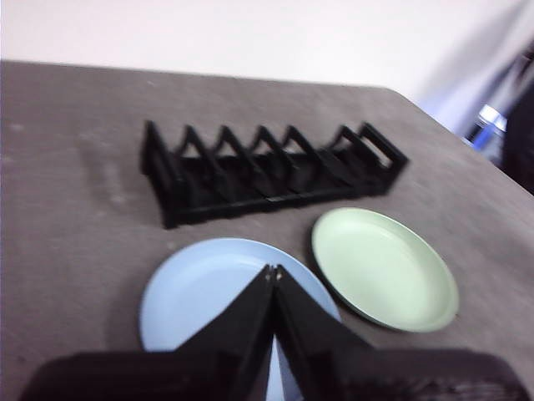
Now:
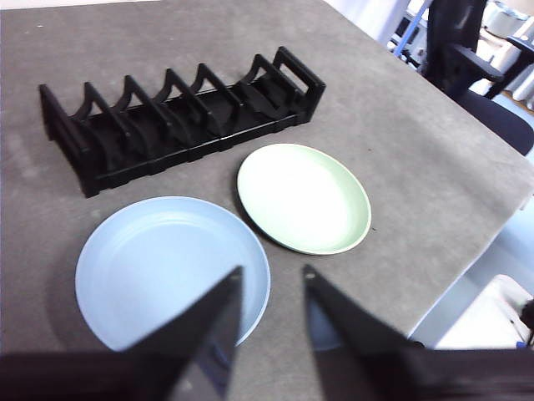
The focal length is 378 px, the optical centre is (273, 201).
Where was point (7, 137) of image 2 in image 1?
[106, 165]
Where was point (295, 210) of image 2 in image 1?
[370, 279]
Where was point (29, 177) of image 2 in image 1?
[117, 202]
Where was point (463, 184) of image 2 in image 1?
out of view
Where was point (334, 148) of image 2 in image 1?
[412, 224]
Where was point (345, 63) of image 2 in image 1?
[423, 150]
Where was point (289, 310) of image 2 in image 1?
hidden
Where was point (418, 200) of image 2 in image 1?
[507, 293]
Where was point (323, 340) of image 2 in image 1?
on the gripper
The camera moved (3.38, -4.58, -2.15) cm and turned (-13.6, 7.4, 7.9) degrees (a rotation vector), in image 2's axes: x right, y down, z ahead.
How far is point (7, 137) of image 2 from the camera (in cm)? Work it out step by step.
Same point in image 1: (106, 165)
Lens distortion: small
Without the rotation = (106, 165) rotated by (13.6, -7.4, -7.9) degrees = (23, 95)
Disparity in y = 95 - 137 = -42 px
Pixels from centre = 95 - 201 = -106 px
Depth = (focal length * move down - pixels from centre * move ahead) / disparity = (378 * (-4.58) - (-106) * (-2.15)) / (-42) = (-1731.24 - 227.9) / (-42) = -1959.14 / (-42) = 46.6 cm
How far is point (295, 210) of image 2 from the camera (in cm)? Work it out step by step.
Same point in image 1: (370, 279)
Lens distortion: small
Without the rotation = (370, 279) rotated by (13.6, -7.4, -7.9) degrees = (321, 177)
Disparity in y = 177 - 210 = -33 px
Pixels from centre = 177 - 201 = -24 px
Depth = (focal length * move down - pixels from centre * move ahead) / disparity = (378 * (-4.58) - (-24) * (-2.15)) / (-33) = (-1731.24 - 51.6) / (-33) = -1782.84 / (-33) = 54.0 cm
